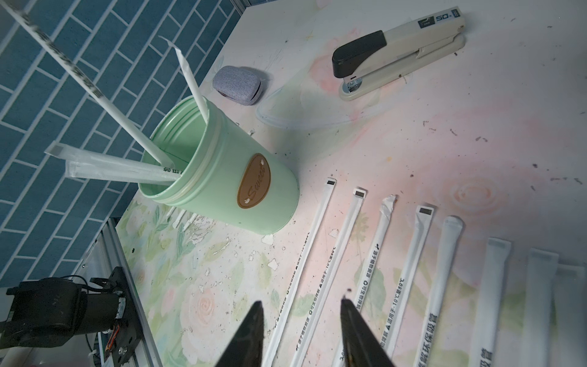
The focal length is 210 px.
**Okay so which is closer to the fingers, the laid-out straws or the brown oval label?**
The brown oval label.

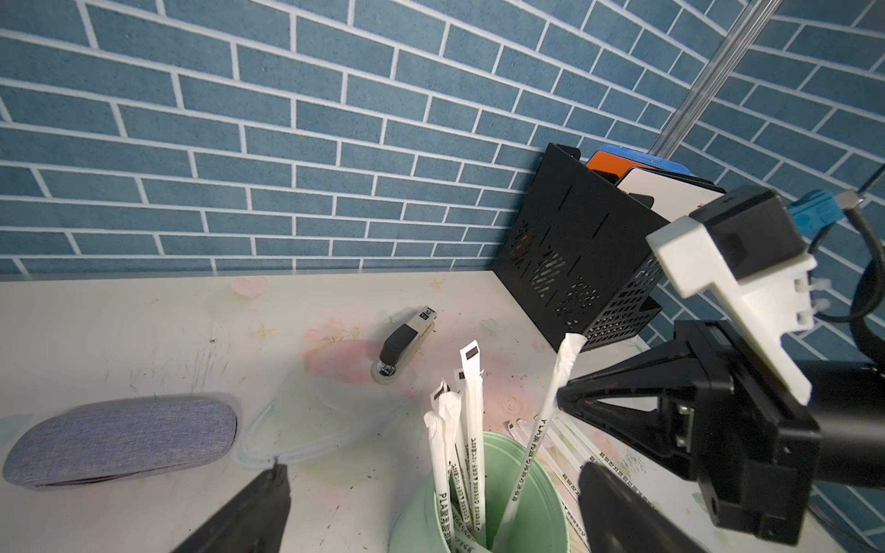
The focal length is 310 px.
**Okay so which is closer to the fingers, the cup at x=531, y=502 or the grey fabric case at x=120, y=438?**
The cup.

